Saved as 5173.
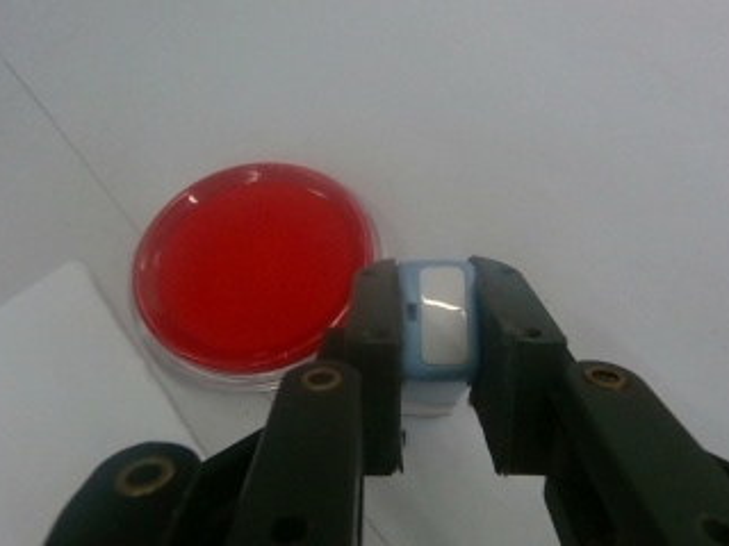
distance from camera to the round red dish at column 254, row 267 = 15.9 centimetres
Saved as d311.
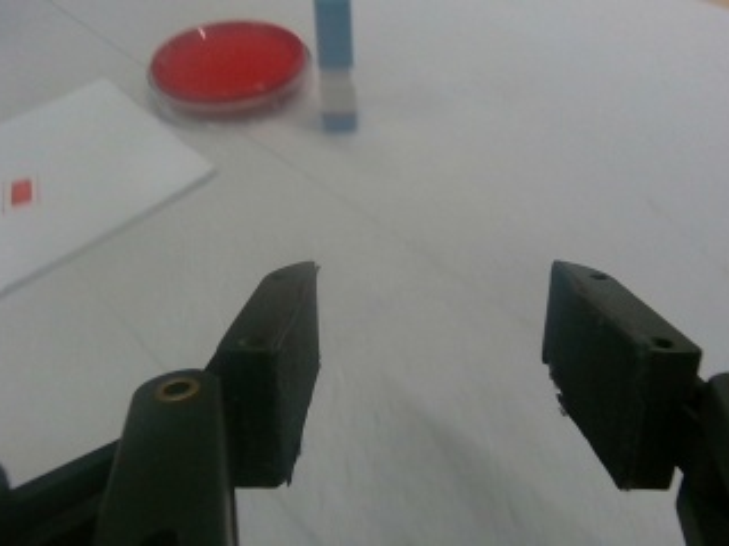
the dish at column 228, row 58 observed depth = 25.4 centimetres
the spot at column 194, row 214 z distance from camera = 20.0 centimetres
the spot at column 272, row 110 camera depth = 24.4 centimetres
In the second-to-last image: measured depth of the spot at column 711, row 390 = 14.3 centimetres
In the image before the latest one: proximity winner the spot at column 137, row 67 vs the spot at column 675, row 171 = the spot at column 675, row 171
